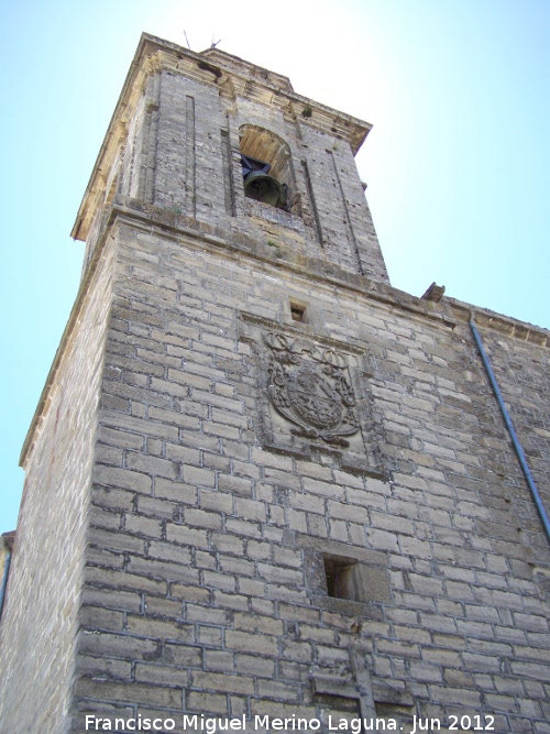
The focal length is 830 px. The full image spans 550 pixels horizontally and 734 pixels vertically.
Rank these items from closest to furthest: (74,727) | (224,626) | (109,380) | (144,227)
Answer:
(74,727) < (224,626) < (109,380) < (144,227)

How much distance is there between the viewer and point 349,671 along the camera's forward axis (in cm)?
579

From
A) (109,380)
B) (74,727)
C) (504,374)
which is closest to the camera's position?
(74,727)

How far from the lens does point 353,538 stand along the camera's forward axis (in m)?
6.66

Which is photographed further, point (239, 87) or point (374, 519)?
point (239, 87)

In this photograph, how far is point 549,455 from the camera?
30.2 feet

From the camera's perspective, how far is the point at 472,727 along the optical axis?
5.95m

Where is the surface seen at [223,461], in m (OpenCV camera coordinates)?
(-0.40, 0.75, 6.58)

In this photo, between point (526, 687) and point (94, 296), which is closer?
point (526, 687)

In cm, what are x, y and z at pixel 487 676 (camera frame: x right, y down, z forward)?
(162, 235, 635)

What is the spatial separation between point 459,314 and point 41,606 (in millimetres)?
5978

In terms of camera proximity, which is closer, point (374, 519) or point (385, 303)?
point (374, 519)

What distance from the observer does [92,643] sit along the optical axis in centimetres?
507

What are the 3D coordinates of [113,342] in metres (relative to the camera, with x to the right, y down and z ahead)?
(-1.35, -0.20, 6.98)

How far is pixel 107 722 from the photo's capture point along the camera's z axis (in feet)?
15.7

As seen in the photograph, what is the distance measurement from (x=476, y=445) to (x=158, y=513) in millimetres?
3700

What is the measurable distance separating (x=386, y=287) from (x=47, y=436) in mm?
4215

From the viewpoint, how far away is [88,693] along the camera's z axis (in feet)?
15.9

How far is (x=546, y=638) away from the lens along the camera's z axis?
6914mm

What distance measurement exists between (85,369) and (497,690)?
14.7ft

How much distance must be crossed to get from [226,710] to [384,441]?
3.15 metres

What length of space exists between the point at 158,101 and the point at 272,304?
13.3 feet

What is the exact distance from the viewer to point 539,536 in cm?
786
